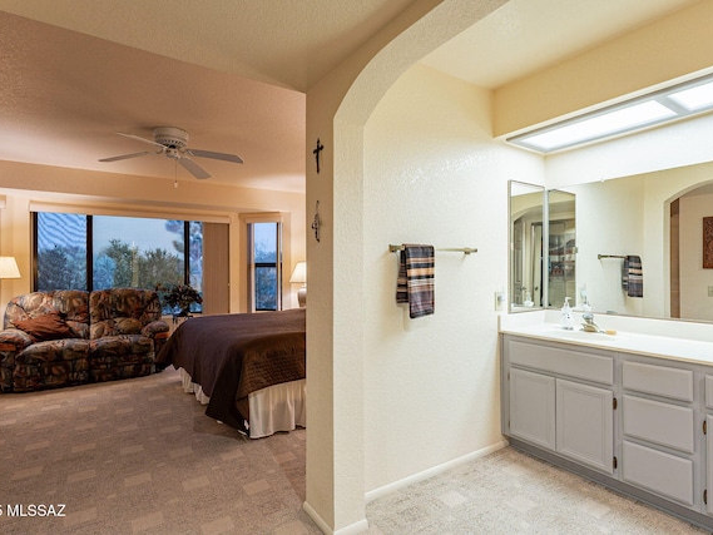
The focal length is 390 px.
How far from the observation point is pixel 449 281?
2550 mm

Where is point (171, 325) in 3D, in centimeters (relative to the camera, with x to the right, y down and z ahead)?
(-296, 92, 618)

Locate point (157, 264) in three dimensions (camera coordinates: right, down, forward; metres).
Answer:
(-3.29, -0.04, 6.40)

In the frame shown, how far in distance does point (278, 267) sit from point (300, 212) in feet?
3.33

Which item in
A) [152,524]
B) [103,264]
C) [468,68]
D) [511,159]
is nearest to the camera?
[152,524]

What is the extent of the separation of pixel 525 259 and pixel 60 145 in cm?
453

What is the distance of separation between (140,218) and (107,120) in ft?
10.6

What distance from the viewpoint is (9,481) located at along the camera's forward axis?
2.44 metres

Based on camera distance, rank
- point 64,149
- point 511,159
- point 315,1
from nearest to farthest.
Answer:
point 315,1 → point 511,159 → point 64,149

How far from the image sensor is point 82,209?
547 cm

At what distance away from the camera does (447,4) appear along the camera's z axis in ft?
4.44

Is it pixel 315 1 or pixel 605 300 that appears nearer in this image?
pixel 315 1

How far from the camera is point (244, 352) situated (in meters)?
3.09

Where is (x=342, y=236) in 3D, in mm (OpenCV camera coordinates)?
(-69, -158, 1950)

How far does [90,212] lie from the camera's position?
555 centimetres

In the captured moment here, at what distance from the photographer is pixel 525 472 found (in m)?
2.50

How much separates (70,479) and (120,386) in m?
2.08

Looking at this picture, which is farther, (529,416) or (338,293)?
(529,416)

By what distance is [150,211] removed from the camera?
6021 millimetres

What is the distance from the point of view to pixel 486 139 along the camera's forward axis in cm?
277

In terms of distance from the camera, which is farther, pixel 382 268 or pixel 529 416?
pixel 529 416

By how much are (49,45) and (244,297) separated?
15.9 ft

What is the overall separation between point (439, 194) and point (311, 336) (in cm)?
122
